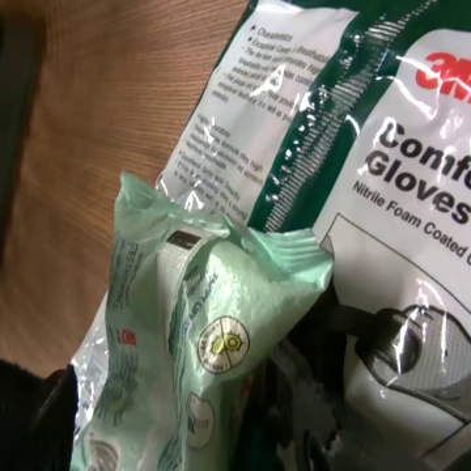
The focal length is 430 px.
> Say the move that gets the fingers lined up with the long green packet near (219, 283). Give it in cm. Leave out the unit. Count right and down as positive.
(0.8, -1.9)
